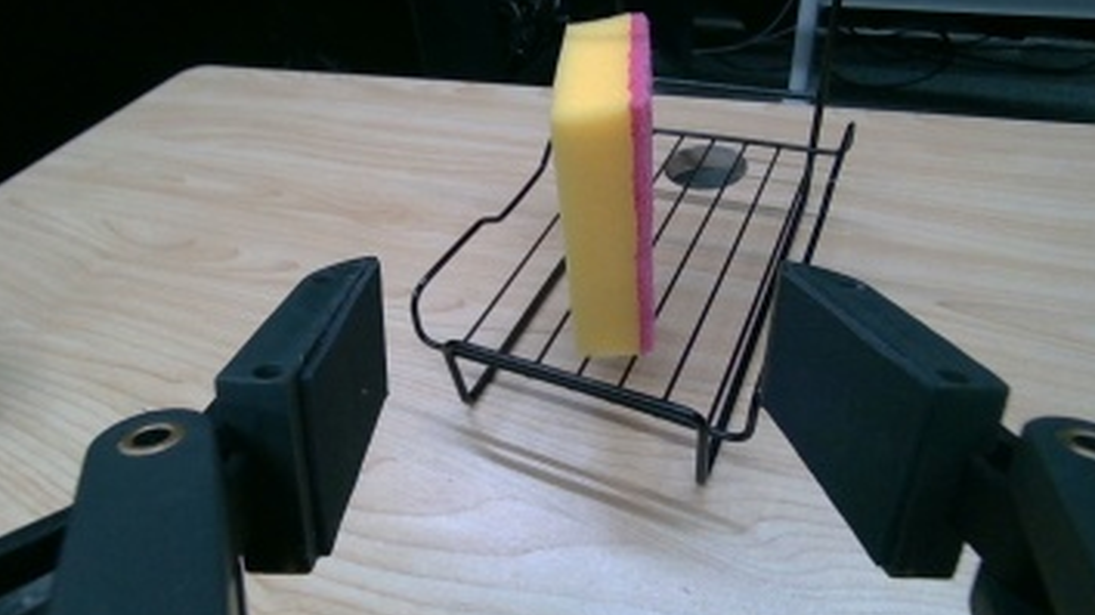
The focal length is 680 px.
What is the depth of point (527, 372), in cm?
25.9
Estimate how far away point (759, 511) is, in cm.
24.6
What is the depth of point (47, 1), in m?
0.98
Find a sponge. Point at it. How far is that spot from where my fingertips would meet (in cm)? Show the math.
Where the fingertips would meet: at (574, 323), depth ≈ 11.2 cm
Sponge: at (604, 183), depth ≈ 21.0 cm
Ahead = object depth - fingertip depth = 21.0 - 11.2 = 9.8 cm
Right of the fingertips ≈ 1.7 cm
Down from the fingertips ≈ -3.8 cm
Total distance = √(ahead² + right² + down²) = √(9.8² + 1.7² + (-3.8)²) = 10.6 cm
